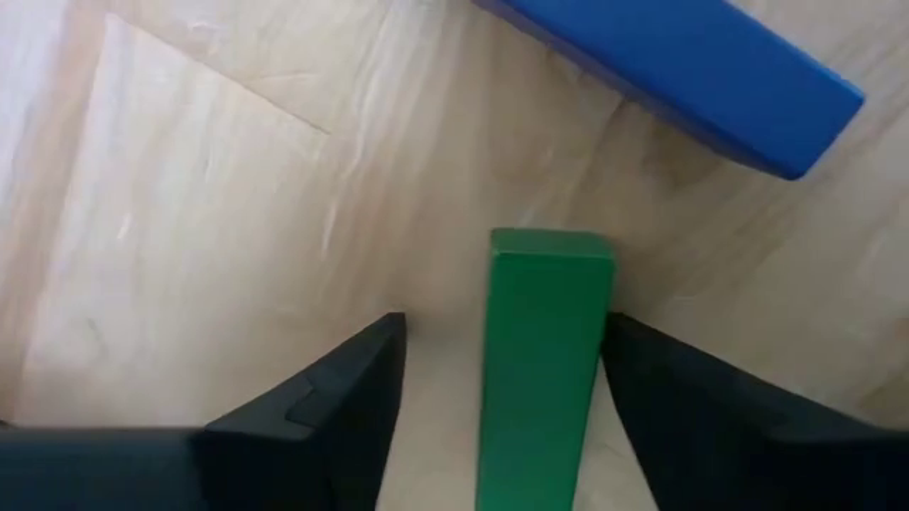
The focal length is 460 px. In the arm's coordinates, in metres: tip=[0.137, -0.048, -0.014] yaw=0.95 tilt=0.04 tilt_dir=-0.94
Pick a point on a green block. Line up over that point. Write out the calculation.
Green block: pixel (544, 341)
Going straight down, the gripper lands at: (501, 340)
Offset right in the picture ≈ 0.007 m
Offset up in the picture ≈ 0.009 m
Picture right, in the arm's axes = (cos(yaw), sin(yaw)) = (cos(0.95), sin(0.95)) = (0.582, 0.813)
Picture up, in the arm's axes = (-sin(yaw), cos(yaw)) = (-0.813, 0.582)
Move = offset right × picture right + offset up × picture up = 0.007 × (0.582, 0.813) + 0.009 × (-0.813, 0.582) = (-0.003, 0.011) m
Target = tip + move = (0.137, -0.048) + (-0.003, 0.011) = (0.134, -0.037) m
Length of the move = √((-0.003)² + 0.011²) = 0.011 m
Lined up before the move (within 0.02 m)? 0.011 < 0.02, so yes
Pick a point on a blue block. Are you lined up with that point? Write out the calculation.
Blue block: pixel (682, 64)
Going straight down, the gripper lands at: (501, 340)
Offset right in the picture ≈ 0.022 m
Offset up in the picture ≈ 0.060 m
Picture right, in the arm's axes = (cos(yaw), sin(yaw)) = (cos(0.95), sin(0.95)) = (0.582, 0.813)
Picture up, in the arm's axes = (-sin(yaw), cos(yaw)) = (-0.813, 0.582)
Move = offset right × picture right + offset up × picture up = 0.022 × (0.582, 0.813) + 0.060 × (-0.813, 0.582) = (-0.036, 0.053) m
Target = tip + move = (0.137, -0.048) + (-0.036, 0.053) = (0.101, 0.005) m
Length of the move = √((-0.036)² + 0.053²) = 0.064 m
Lined up (within 0.02 m)? 0.064 ≥ 0.02, so no
